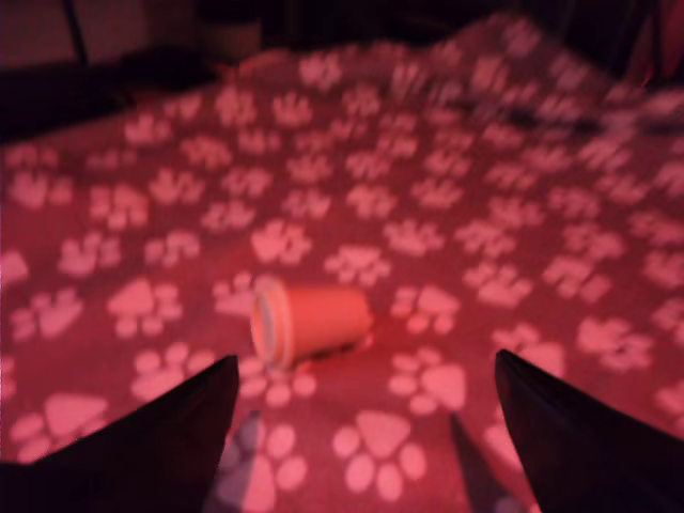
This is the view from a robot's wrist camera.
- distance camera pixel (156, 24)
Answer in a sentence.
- That's 49.3 cm.
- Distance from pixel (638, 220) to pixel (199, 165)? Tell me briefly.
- Roughly 27.8 cm.
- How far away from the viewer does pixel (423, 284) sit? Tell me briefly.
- Roughly 24.1 cm.
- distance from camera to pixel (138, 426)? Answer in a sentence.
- It's roughly 9.0 cm from the lens.
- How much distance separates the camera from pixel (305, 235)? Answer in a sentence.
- That's 26.9 cm.
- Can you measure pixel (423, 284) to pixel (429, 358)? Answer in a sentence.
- I get 4.7 cm.
